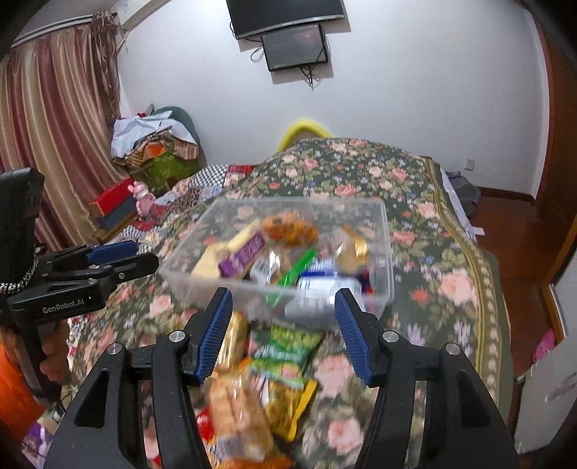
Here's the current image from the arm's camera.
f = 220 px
[request] Find an orange snack bag and give the pixel.
[reply] x=288, y=227
[request] I'd like to know the distance between pixel x=266, y=133 and the green packet located at x=288, y=346. Report lengths in mm. Roughly is fine.
[reply] About 1592 millimetres.
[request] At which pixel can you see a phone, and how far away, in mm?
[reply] Can't see any phone.
[request] What depth does the camera see pixel x=290, y=173 at? Report lengths in mm. Roughly is fine.
[reply] About 612 millimetres.
